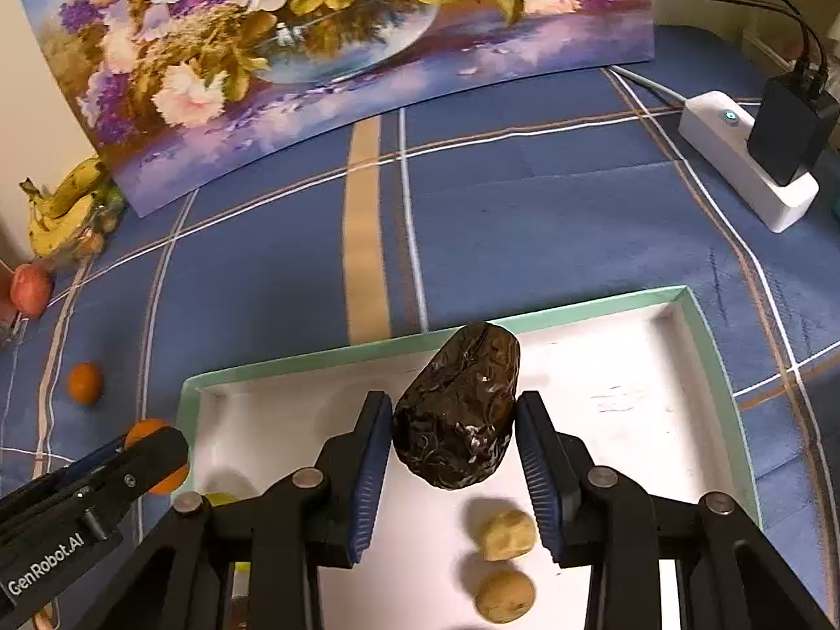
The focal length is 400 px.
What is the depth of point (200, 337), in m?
0.255
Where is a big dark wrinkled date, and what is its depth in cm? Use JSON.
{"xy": [452, 421], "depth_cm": 10.6}
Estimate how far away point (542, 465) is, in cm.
8.4
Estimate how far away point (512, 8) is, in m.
0.270
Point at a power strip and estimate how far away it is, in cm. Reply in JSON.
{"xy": [716, 124], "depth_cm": 22.0}
